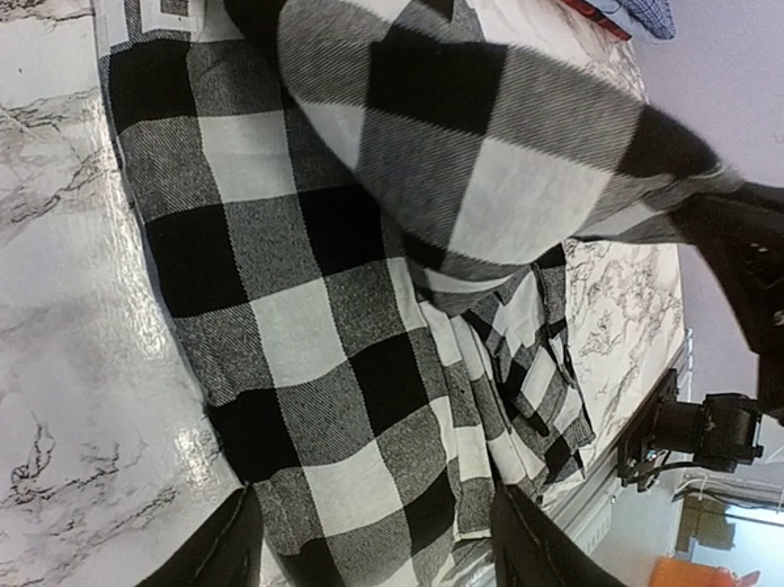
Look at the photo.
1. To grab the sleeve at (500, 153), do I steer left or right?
Right.
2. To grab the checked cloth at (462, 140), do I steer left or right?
Right.
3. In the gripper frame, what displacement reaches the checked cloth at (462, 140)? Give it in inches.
1.0 in right, 2.9 in up and 2.6 in forward.
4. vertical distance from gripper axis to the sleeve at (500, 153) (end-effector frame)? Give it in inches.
2.8 in up.
